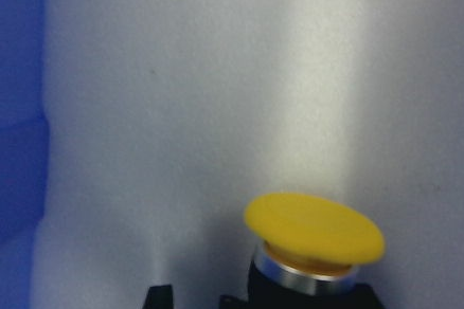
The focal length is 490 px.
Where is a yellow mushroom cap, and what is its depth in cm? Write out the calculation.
Pixel: (313, 229)
Edges: (245, 214), (384, 244)
Apparent size = √((384 - 245)² + (244 - 214)²) = 142 px
True size ≈ 4.5 cm
Distance from the camera = focal length × true size / apparent size = 490 × 4.5 / 142 = 15.5 cm
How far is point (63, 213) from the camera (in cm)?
17.4
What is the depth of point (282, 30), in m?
0.16
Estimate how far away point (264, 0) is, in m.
0.16
